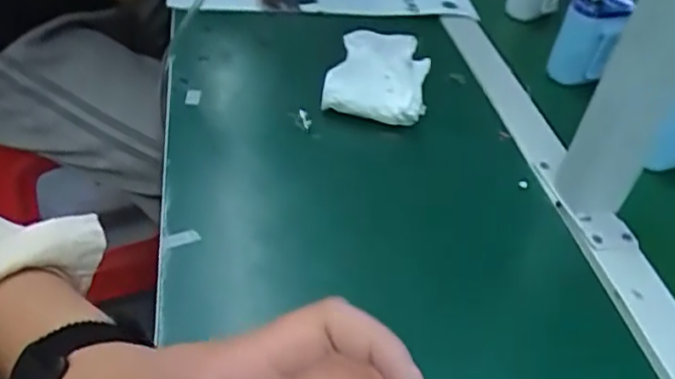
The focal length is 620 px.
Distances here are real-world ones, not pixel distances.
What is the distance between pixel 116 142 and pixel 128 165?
35 mm

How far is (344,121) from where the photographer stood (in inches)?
21.56

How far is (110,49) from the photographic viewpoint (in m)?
0.89

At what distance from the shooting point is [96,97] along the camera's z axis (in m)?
0.84

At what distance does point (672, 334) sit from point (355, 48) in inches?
12.74

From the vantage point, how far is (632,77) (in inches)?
15.33

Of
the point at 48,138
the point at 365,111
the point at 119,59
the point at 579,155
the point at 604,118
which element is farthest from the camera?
the point at 119,59

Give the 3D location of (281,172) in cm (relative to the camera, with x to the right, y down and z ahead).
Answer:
(-6.1, -1.9, 67.5)

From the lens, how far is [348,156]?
58.1cm

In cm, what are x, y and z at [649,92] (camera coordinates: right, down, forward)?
(19.9, -6.2, 39.7)

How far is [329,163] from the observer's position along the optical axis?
618 millimetres

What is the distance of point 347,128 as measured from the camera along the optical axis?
0.55 meters

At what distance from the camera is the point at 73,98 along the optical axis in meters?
0.80

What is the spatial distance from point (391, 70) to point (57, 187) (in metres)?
0.71

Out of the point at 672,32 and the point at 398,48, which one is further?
the point at 398,48

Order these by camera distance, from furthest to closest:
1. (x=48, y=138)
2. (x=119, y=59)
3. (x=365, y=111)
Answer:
(x=119, y=59) → (x=48, y=138) → (x=365, y=111)

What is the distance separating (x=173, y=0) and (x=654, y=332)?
0.54m

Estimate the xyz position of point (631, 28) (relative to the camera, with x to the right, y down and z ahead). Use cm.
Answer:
(17.8, -9.8, 37.6)

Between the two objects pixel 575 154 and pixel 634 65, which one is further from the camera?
pixel 575 154

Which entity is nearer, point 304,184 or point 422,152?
point 422,152

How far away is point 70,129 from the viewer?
79.7 centimetres

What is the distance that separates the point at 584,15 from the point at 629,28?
205mm

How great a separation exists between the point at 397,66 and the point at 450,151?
11.0 centimetres
